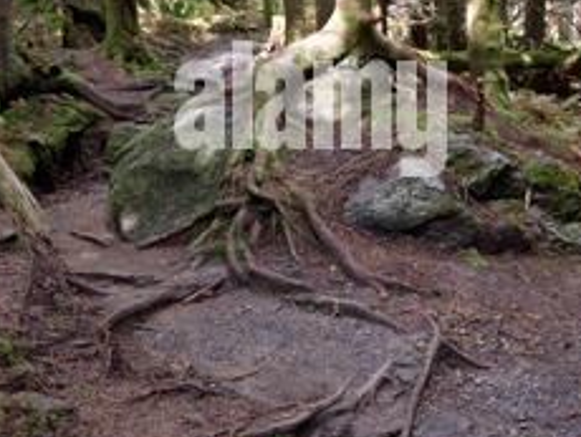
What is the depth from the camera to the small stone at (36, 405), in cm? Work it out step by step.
Opposite edges: (1, 398), (74, 409)
Actual span across the view ≈ 37.3 cm
Span in pixels = sqrt((74 - 1)^2 + (409 - 398)^2) = 74 px
Focal length ≈ 740 px
Distance from the camera = focal length * actual span / span in pixels = 740 * 37.3 / 74 = 373.0 cm
